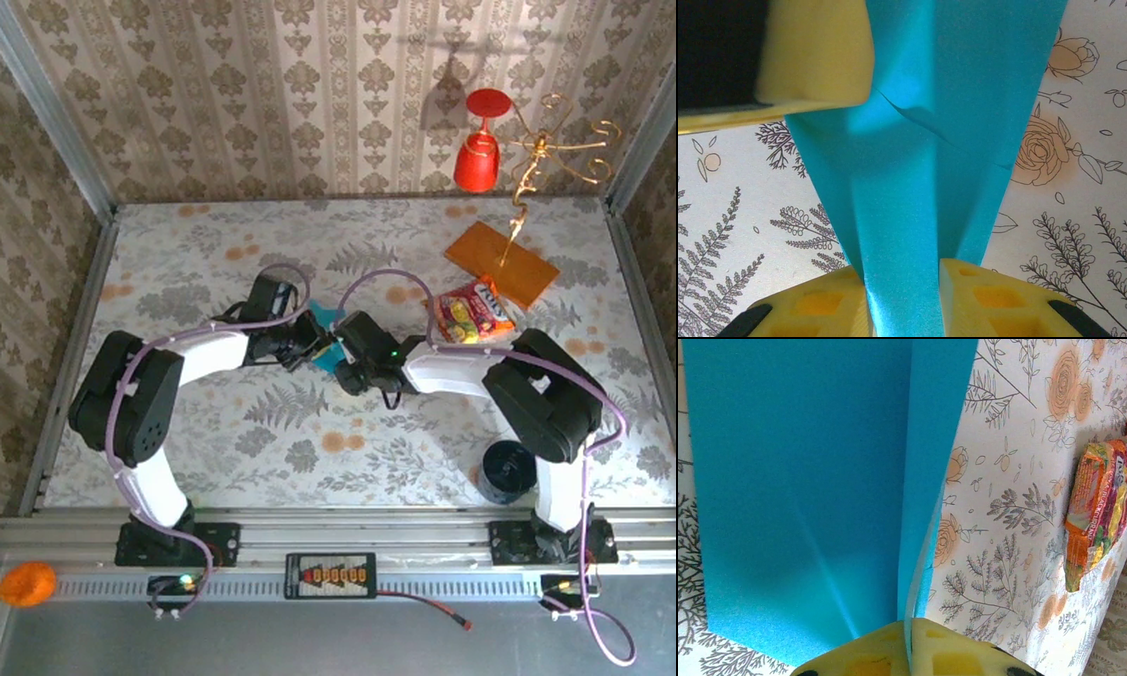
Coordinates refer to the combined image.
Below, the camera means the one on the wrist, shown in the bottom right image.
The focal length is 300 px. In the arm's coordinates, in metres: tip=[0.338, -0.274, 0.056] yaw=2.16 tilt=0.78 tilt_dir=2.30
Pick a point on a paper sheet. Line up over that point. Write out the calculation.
Paper sheet: at (811, 476)
Spot straight below the gripper: (848, 591)
Offset right in the image ≈ -0.009 m
Offset up in the image ≈ 0.047 m
Image right, in the arm's axes = (cos(yaw), sin(yaw)) = (cos(2.16), sin(2.16)) = (-0.556, 0.831)
Image up, in the arm's axes = (-sin(yaw), cos(yaw)) = (-0.831, -0.556)
Move = offset right × image right + offset up × image up = -0.009 × (-0.556, 0.831) + 0.047 × (-0.831, -0.556) = (-0.034, -0.034) m
Target = tip + move = (0.338, -0.274) + (-0.034, -0.034) = (0.304, -0.308) m
Distance to move = √((-0.034)² + (-0.034)²) = 0.048 m
Lined up before moving (within 0.02 m)? 0.048 ≥ 0.02, so no
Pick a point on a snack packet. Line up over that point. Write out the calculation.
Snack packet: at (1098, 508)
Spot straight below the gripper: (848, 591)
Offset right in the image ≈ 0.226 m
Offset up in the image ≈ -0.013 m (measured parallel to the ground, though from here the point appears above the landing spot)
Image right, in the arm's axes = (cos(yaw), sin(yaw)) = (cos(2.16), sin(2.16)) = (-0.556, 0.831)
Image up, in the arm's axes = (-sin(yaw), cos(yaw)) = (-0.831, -0.556)
Move = offset right × image right + offset up × image up = 0.226 × (-0.556, 0.831) + (-0.013) × (-0.831, -0.556) = (-0.115, 0.195) m
Target = tip + move = (0.338, -0.274) + (-0.115, 0.195) = (0.223, -0.079) m
Distance to move = √((-0.115)² + 0.195²) = 0.226 m
Lined up before moving (within 0.02 m)? 0.226 ≥ 0.02, so no
